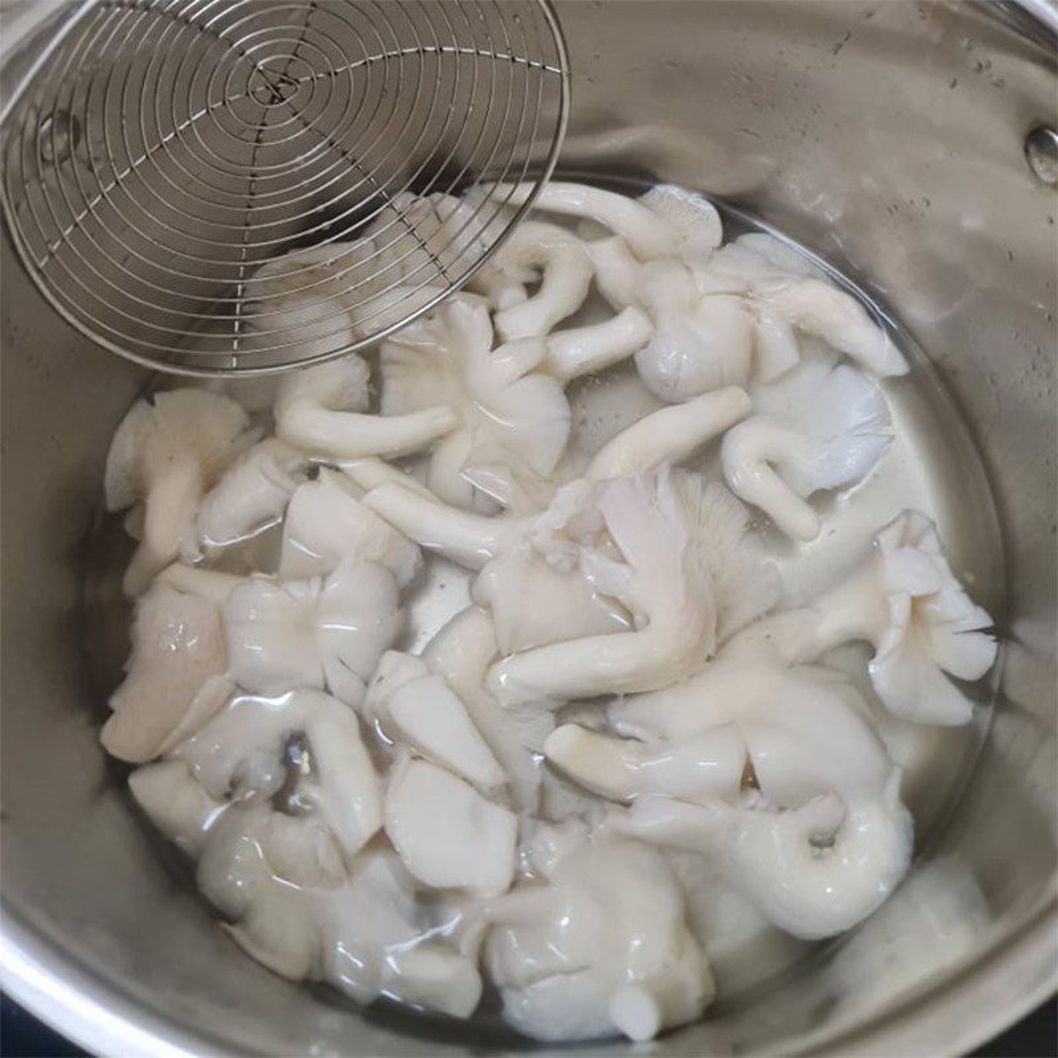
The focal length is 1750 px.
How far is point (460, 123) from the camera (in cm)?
46.8
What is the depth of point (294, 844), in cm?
40.1
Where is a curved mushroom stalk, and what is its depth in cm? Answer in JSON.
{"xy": [795, 853], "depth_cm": 39.3}
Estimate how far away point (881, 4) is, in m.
0.420
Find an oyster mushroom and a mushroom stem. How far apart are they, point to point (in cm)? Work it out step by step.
Oyster mushroom: pixel (892, 624), depth ≈ 42.6 cm
Mushroom stem: pixel (650, 763), depth ≈ 40.7 cm
Gap in the image plane ≈ 6.8 cm
Depth gap = 42.6 - 40.7 = 1.9 cm
Distance = √(gap in the image plane² + depth gap²) = √(6.8² + 1.9²) = 7.1 cm
